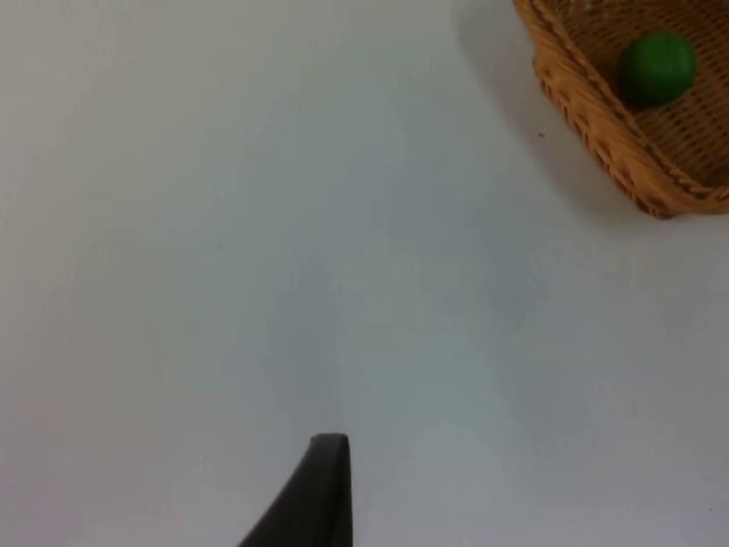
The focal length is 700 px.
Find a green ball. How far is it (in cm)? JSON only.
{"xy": [657, 68], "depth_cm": 40.5}
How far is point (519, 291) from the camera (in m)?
0.403
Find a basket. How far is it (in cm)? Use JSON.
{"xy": [592, 114], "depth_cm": 39.3}
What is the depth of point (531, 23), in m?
0.401
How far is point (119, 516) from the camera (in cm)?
34.4
